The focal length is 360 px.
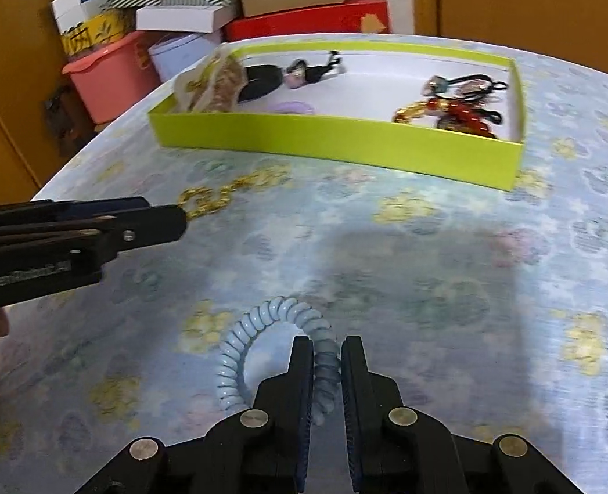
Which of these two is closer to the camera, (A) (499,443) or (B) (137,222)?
(A) (499,443)

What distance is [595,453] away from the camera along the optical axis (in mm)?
83

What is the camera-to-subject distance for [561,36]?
0.724 meters

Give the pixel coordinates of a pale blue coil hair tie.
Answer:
(280, 327)

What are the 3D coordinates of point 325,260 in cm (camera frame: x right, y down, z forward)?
(1.0, 0.7, 17.1)

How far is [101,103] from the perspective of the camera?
797 mm

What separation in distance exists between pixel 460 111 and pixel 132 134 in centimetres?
30.4

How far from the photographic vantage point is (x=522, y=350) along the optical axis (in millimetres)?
121

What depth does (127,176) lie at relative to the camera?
0.878ft

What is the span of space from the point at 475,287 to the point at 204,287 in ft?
0.424

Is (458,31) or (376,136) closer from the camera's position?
(376,136)

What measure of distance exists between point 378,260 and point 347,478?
97 mm

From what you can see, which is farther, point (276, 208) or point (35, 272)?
point (276, 208)

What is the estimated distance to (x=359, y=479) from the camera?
2.38 inches

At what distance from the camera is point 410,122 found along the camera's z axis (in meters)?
0.236

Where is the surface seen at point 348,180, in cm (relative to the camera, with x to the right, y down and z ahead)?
(2.6, -3.9, 20.8)

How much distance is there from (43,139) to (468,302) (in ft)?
3.224

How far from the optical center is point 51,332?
0.563 ft
